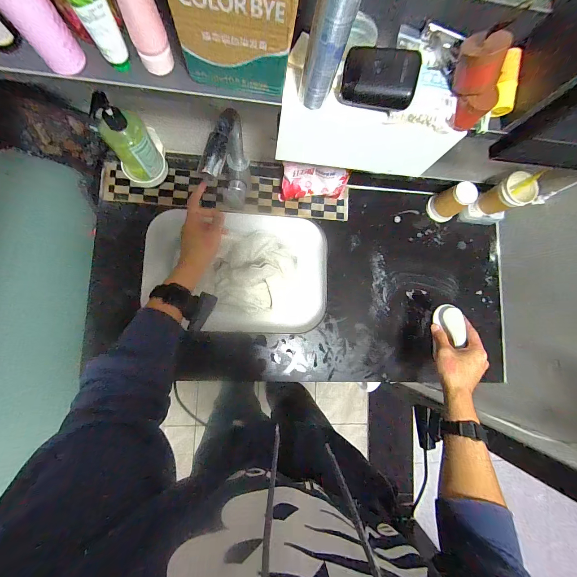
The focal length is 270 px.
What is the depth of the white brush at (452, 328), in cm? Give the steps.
Edge pixels: (435, 309), (466, 344)
Real size parallel to the image plane ≈ 9.7 cm
Size in pixels = √((466 − 435)² + (344 − 309)²) = 47 px
Distance from the camera = focal length × real size ÷ size in pixels = 270 × 9.7 ÷ 47 = 55.7 cm
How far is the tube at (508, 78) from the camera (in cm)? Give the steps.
Edge pixels: (514, 47), (500, 117)
Real size parallel to the image plane ≈ 8.5 cm
Size in pixels = √((514 − 500)² + (117 − 47)²) = 71 px
Distance from the camera = focal length × real size ÷ size in pixels = 270 × 8.5 ÷ 71 = 32.3 cm
